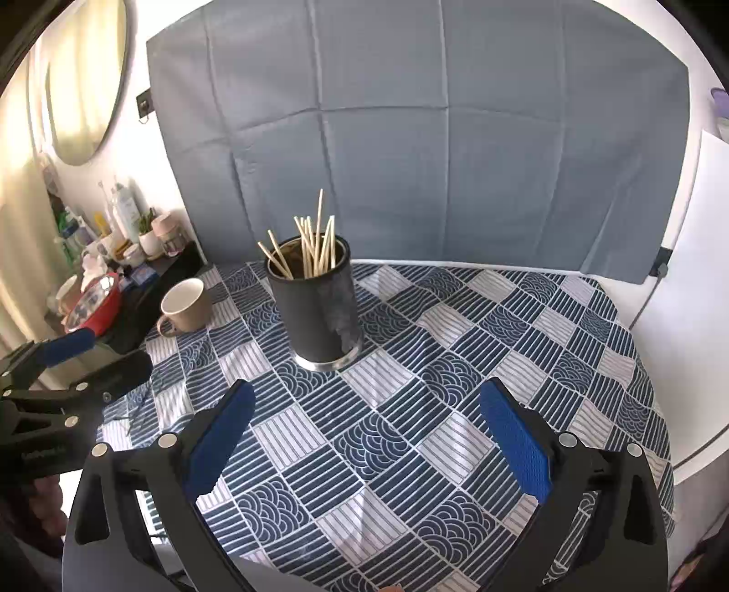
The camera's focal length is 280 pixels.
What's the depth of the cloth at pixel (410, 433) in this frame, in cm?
That's 32.1 cm.
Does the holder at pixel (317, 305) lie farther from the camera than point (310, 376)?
No.
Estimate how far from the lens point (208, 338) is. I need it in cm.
The camera is 46.0 cm from point (208, 338).
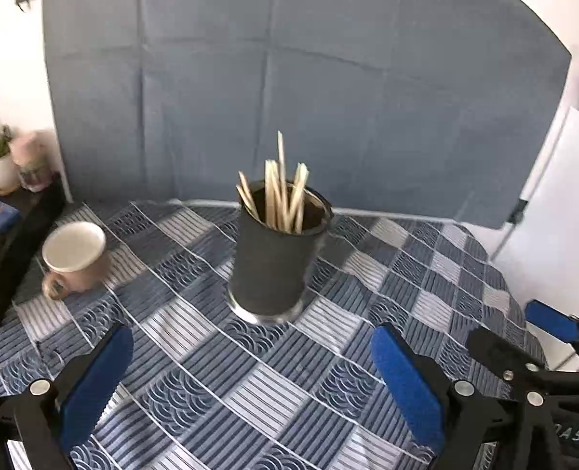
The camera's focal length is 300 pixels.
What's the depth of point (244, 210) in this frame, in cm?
That's 31.7 cm.
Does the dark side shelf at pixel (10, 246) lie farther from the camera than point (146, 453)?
Yes.
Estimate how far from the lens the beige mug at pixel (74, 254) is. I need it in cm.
The camera is 35.3 cm from the beige mug at pixel (74, 254).
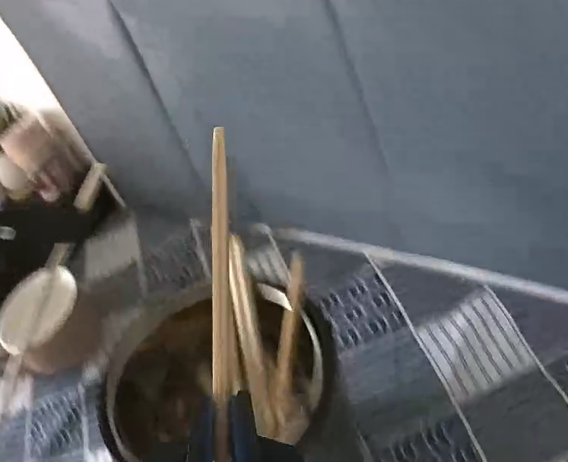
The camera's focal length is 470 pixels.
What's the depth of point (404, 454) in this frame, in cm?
That's 28.8 cm.
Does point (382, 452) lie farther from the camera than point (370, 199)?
No.
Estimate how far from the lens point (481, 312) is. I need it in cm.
The camera is 35.1 cm from point (481, 312).
